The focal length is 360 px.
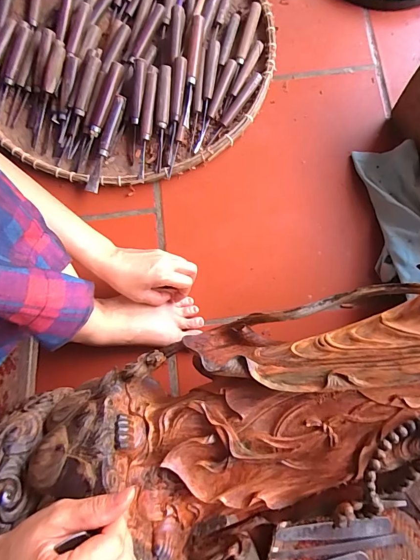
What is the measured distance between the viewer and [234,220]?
573 mm

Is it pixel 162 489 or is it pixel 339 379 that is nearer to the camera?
pixel 339 379

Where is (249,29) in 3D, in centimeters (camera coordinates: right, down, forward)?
(7.1, -44.7, 60.9)

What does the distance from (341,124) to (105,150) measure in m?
0.40

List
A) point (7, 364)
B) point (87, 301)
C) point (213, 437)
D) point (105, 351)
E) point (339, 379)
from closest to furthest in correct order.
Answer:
1. point (87, 301)
2. point (339, 379)
3. point (213, 437)
4. point (7, 364)
5. point (105, 351)

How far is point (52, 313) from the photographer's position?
21.2cm

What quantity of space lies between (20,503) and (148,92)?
22.43 inches

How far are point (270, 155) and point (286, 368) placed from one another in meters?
0.39

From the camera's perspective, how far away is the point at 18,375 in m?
0.49

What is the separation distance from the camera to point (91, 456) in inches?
13.10

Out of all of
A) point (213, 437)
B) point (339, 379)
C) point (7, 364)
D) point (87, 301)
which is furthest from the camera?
point (7, 364)

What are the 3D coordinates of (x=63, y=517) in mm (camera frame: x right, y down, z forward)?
(-104, 171, 277)

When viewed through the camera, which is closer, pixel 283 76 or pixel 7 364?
pixel 7 364

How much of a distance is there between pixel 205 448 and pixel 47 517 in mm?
133

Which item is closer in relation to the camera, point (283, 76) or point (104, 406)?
point (104, 406)

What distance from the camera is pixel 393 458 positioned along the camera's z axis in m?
0.31

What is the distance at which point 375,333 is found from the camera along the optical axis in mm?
321

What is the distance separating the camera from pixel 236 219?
57.3 cm

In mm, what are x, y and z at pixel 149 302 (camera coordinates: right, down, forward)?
(-84, 30, 520)

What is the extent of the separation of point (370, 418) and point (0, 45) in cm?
80.8

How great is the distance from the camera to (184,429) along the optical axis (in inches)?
13.96

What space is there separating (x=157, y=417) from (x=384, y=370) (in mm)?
222

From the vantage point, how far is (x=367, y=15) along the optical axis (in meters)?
0.61
